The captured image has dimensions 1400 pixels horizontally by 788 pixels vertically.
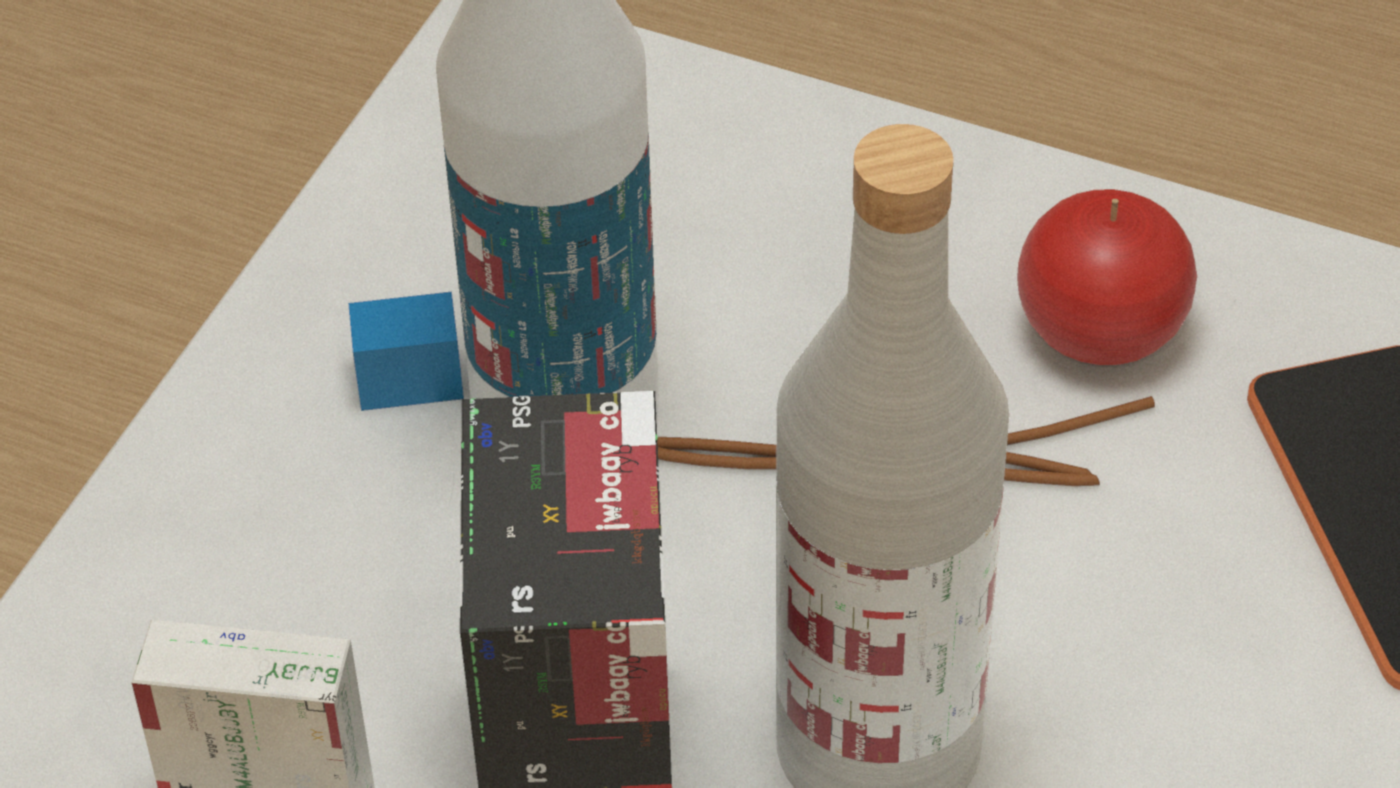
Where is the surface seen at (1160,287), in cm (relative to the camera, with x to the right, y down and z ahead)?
(18.1, -4.2, 127.4)

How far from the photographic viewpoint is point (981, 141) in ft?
4.610

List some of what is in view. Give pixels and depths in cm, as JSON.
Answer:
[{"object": "block", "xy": [406, 351], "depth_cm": 128.6}]

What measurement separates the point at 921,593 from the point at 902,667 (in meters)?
0.040

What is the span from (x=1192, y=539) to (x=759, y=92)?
11.96 inches

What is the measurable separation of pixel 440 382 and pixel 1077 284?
25.8 cm

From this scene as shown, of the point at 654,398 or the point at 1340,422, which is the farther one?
the point at 1340,422

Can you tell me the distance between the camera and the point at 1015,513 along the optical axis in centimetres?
126.7

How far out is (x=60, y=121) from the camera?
233.8 cm

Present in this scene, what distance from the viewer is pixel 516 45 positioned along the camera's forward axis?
1132mm

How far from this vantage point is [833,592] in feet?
3.534

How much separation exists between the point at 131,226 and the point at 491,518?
125.5 centimetres

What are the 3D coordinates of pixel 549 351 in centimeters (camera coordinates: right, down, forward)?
(-5.7, -1.6, 123.1)

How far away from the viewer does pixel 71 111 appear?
2.345 m

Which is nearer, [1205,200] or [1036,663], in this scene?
[1036,663]

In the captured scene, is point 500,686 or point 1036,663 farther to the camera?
point 1036,663

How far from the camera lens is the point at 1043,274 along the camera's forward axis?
1283 millimetres

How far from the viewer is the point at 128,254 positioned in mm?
2249
